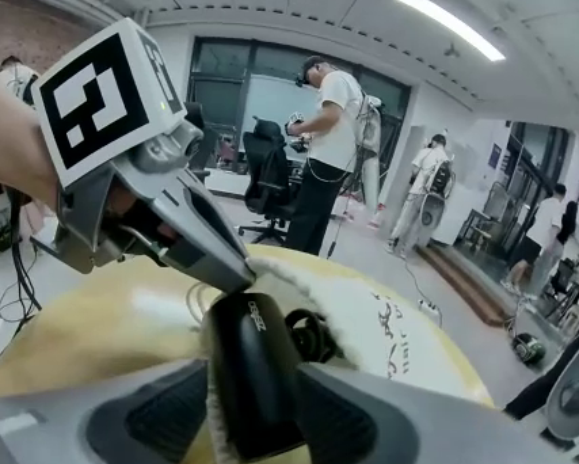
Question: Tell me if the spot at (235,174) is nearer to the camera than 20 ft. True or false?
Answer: True.

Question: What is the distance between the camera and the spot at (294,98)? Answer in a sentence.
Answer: I'd say 10.4 ft.

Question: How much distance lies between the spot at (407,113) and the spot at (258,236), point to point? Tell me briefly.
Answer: Around 10.7 ft, point to point.

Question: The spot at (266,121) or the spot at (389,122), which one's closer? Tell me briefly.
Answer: the spot at (266,121)

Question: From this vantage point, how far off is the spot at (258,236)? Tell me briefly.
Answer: Roughly 7.1 ft.

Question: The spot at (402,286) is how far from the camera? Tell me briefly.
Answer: Somewhere near 7.0 ft.

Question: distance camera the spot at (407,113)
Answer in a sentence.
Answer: It's about 10.4 ft away.

